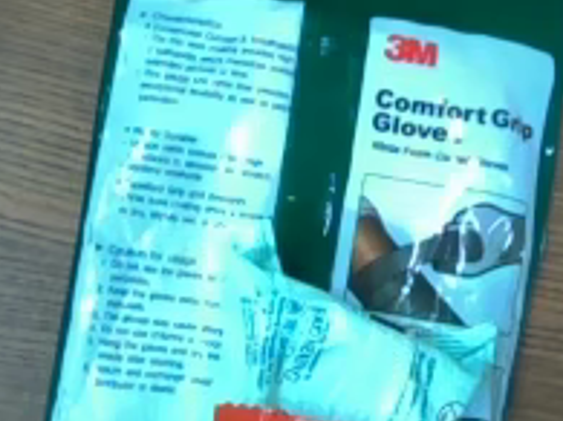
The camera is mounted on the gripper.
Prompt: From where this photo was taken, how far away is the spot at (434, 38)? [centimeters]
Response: The spot at (434, 38) has a depth from the camera of 27.5 centimeters.

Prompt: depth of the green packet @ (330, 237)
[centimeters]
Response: The estimated depth of the green packet @ (330, 237) from the camera is 26.7 centimeters.

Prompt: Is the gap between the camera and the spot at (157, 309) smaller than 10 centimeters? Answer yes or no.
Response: no

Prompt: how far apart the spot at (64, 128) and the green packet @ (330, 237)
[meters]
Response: The spot at (64, 128) and the green packet @ (330, 237) are 0.084 meters apart.

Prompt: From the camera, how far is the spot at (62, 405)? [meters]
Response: The camera is separated from the spot at (62, 405) by 0.263 meters.

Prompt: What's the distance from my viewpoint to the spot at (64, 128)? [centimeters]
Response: The z-distance from the camera to the spot at (64, 128) is 27.5 centimeters.

